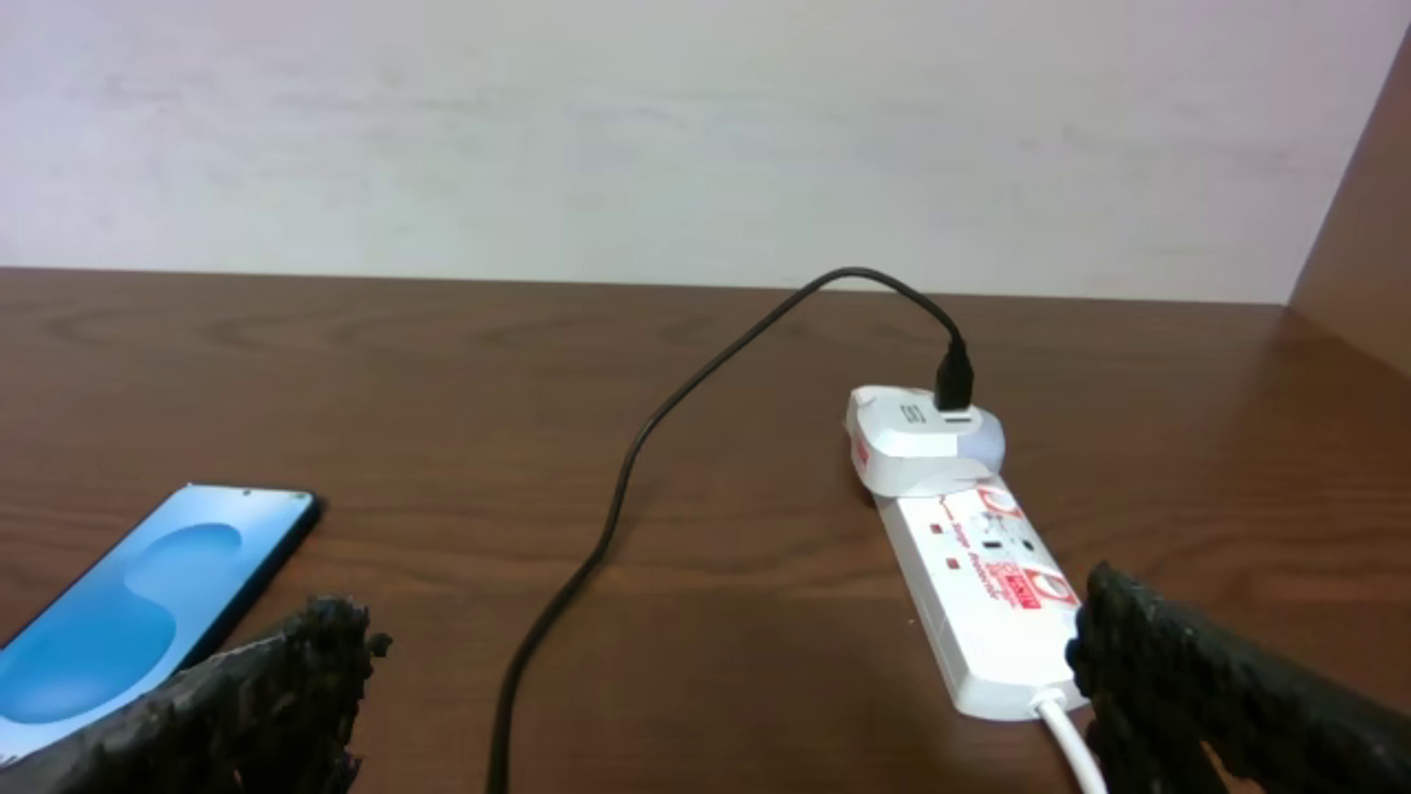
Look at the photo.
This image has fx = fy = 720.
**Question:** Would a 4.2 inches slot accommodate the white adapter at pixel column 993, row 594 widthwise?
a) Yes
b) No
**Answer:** a

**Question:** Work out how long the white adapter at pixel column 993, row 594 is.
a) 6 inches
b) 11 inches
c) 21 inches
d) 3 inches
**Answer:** a

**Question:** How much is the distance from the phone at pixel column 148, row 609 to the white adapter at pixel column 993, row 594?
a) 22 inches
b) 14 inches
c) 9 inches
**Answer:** b

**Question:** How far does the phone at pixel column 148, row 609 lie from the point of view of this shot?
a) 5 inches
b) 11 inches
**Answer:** b

